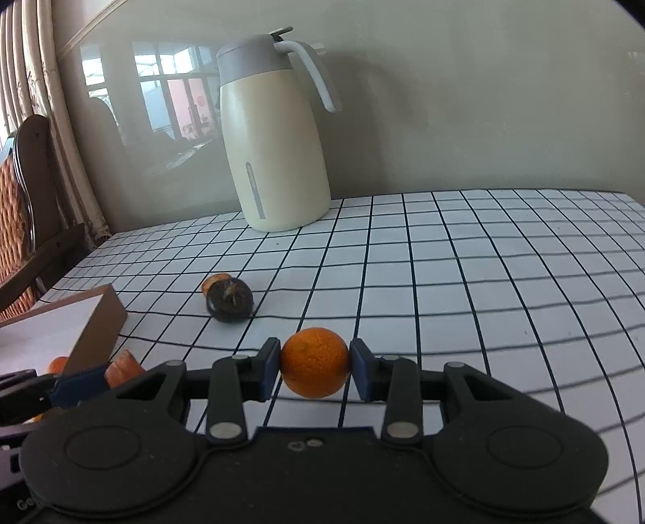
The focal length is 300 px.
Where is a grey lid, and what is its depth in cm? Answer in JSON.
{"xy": [240, 59], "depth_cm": 29.3}
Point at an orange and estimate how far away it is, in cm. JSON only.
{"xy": [314, 357], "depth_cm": 12.0}
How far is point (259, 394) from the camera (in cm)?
9.3
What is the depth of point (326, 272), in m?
0.301
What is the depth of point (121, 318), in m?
0.286
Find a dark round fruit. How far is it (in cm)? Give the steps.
Position in the image: (229, 299)
Edges: (225, 279), (233, 320)
Apparent size = √((233 - 225)² + (320 - 279)²) = 42 px
Physical size ≈ 3.6 cm
Distance = focal length · physical size / apparent size = 300 · 3.6 / 42 = 25.7 cm
